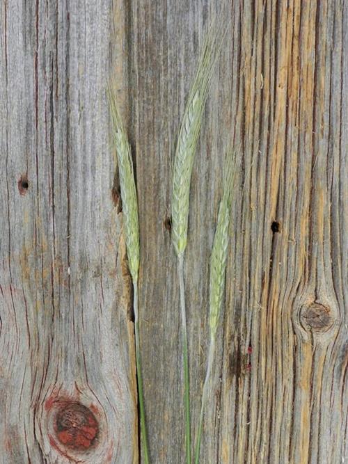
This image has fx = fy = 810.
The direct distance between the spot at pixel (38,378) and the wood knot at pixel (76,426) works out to 40 millimeters.
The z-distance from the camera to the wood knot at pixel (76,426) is 514 millimeters.
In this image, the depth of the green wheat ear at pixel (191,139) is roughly 476 millimeters.
